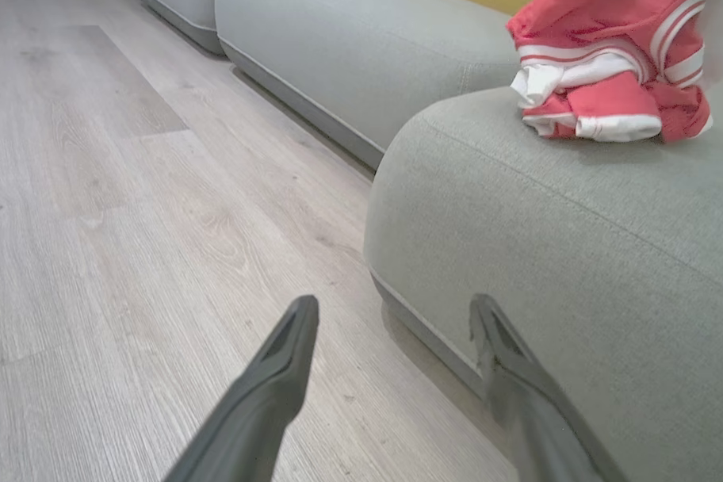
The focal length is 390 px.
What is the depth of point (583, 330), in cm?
34.2
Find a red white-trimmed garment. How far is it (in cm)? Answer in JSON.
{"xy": [609, 40], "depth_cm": 36.4}
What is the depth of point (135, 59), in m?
1.42
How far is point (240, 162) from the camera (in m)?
0.97
